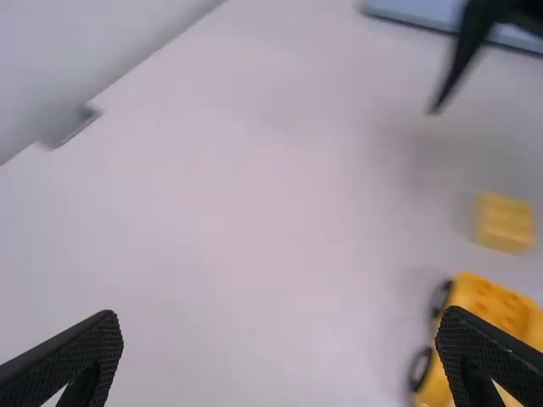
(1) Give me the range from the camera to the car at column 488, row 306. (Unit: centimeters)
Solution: About 20.4 centimeters.
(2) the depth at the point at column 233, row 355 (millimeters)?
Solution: About 215 millimeters.
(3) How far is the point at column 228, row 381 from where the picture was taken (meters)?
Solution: About 0.207 meters.
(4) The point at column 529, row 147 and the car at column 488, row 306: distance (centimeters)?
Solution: About 18.7 centimeters.
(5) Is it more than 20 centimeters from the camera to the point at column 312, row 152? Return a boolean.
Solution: True
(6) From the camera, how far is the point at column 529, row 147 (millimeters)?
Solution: About 306 millimeters.
